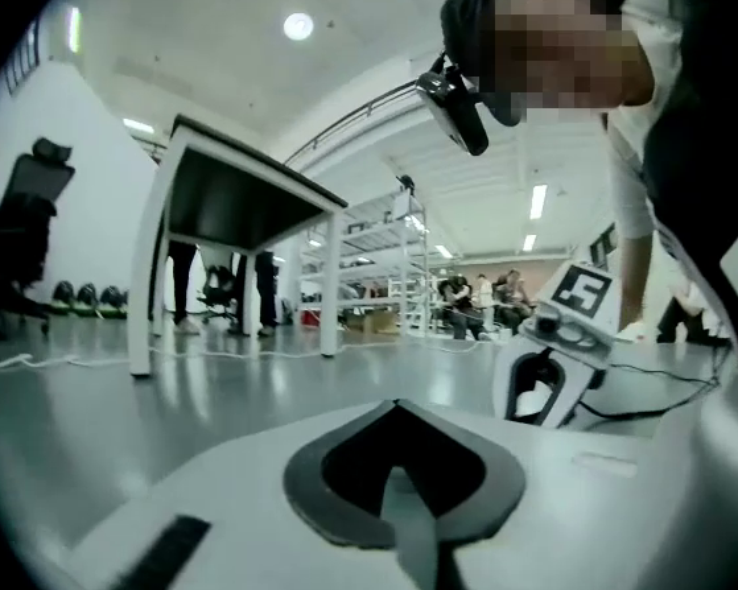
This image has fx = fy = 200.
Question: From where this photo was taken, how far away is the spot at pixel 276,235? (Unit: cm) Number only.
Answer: 111.9

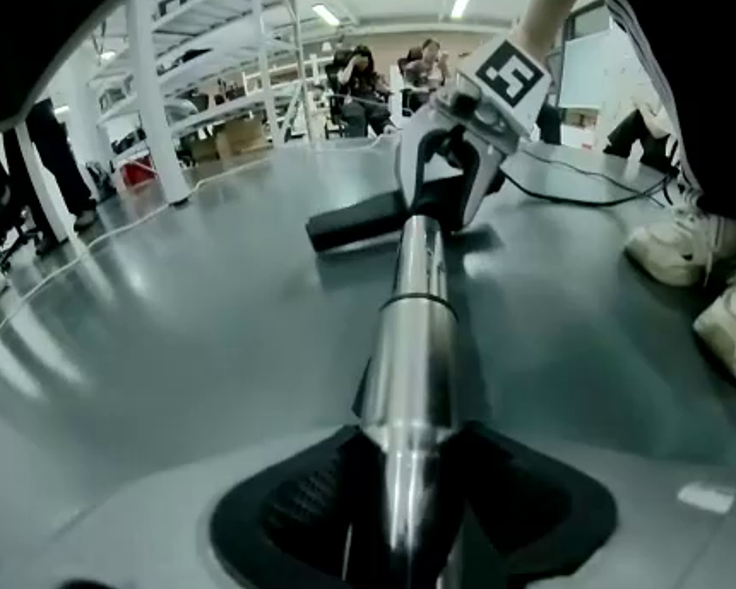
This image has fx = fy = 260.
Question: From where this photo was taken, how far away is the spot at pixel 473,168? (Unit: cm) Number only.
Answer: 26.0

